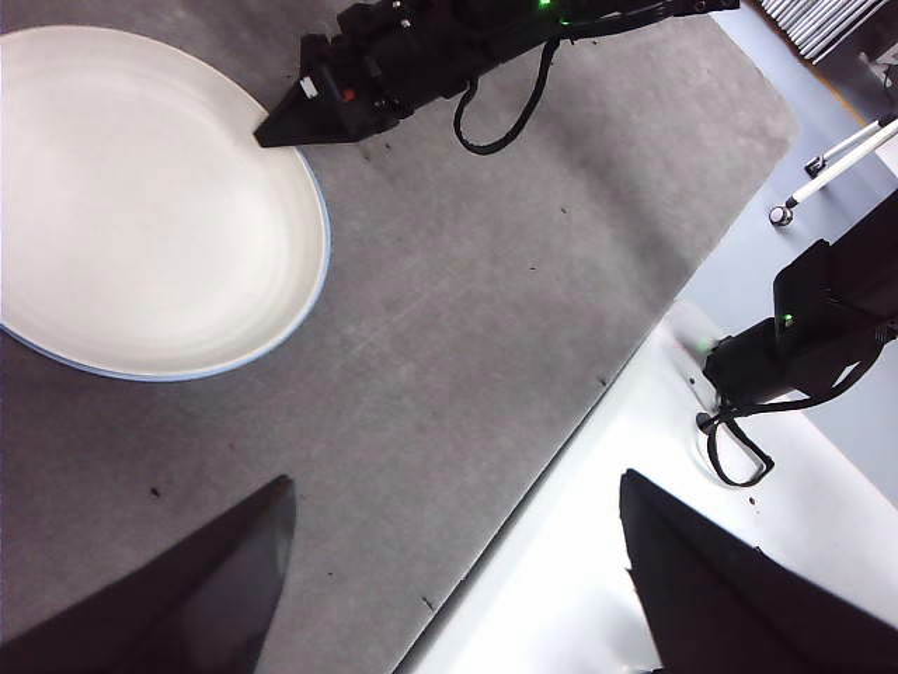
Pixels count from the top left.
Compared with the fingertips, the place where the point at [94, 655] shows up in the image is lower.
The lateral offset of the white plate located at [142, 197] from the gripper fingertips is 0.176 metres left.
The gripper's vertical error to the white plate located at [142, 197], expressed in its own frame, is 0.020 metres up.
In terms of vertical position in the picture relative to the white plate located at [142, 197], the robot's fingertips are further down.
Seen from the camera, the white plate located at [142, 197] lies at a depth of 0.353 metres.
